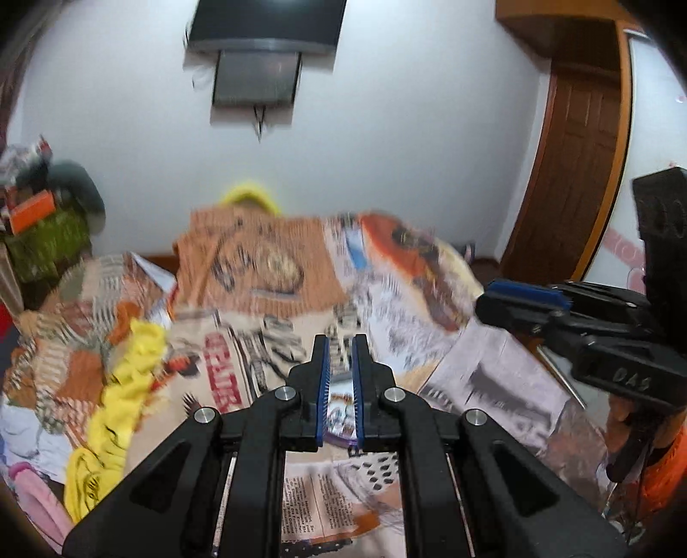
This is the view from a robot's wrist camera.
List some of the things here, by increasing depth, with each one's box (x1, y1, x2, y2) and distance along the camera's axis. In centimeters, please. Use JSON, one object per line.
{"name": "orange printed cloth", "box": [175, 206, 347, 317], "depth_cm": 53.9}
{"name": "yellow round object", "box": [220, 182, 281, 215], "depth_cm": 126.3}

